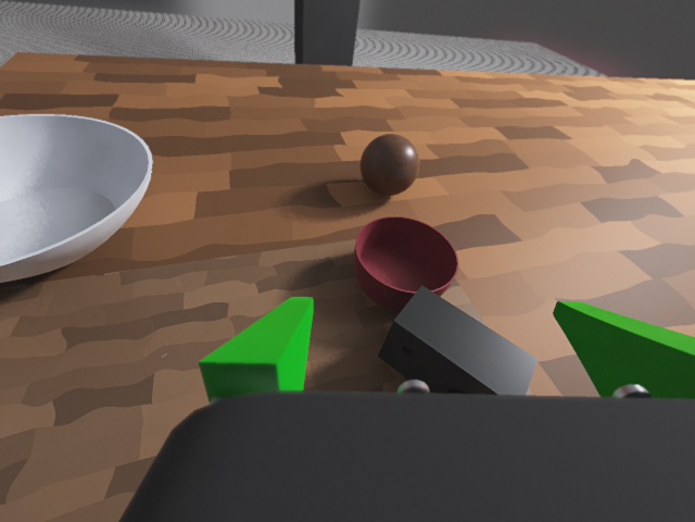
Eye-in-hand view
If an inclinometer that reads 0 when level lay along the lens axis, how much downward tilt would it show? 48 deg
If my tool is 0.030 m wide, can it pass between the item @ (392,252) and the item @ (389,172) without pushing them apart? Yep
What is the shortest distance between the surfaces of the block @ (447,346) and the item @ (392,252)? 0.004 m
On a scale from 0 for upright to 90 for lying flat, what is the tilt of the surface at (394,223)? 3 deg
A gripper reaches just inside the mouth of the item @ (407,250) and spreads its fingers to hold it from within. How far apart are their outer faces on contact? 0.080 m
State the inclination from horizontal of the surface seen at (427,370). 90 deg
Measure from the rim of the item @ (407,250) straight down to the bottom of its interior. 0.030 m
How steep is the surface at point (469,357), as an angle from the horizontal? 0 deg
